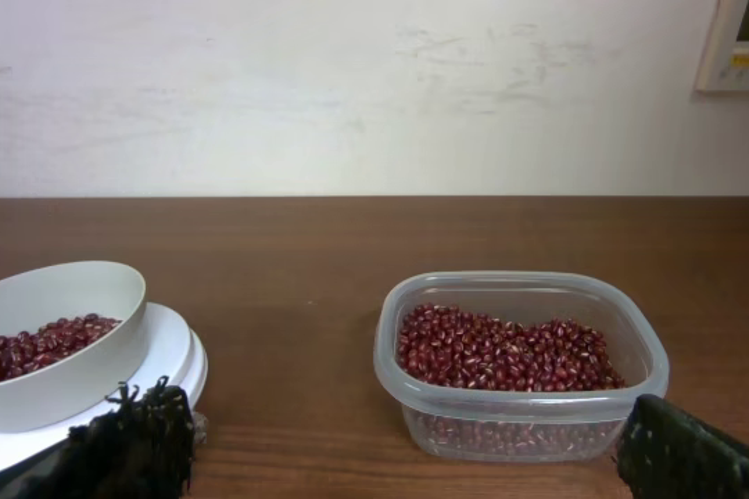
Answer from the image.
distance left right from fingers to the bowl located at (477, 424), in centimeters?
3.4cm right, more or less.
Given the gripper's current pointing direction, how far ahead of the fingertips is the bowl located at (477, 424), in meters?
Around 0.109m to go.
